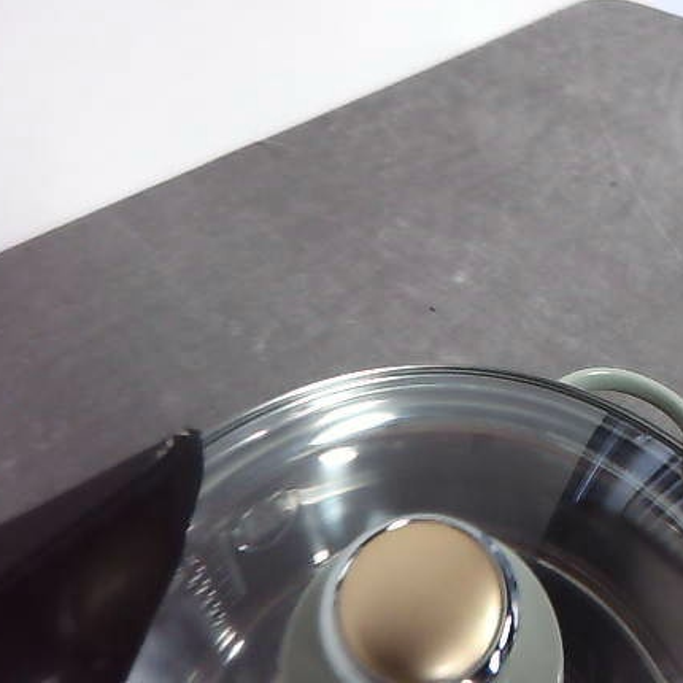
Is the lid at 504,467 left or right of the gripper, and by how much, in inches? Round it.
Around 1 in right.
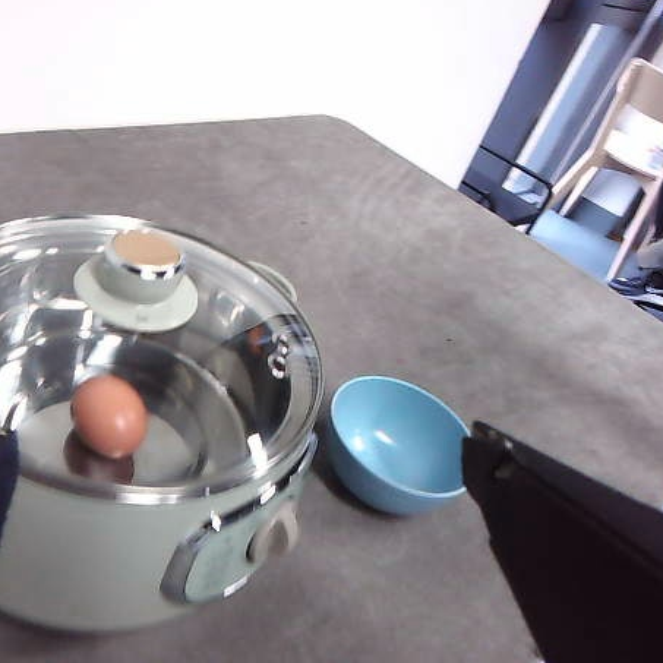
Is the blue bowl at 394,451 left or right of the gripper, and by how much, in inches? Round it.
Around 5 in right.
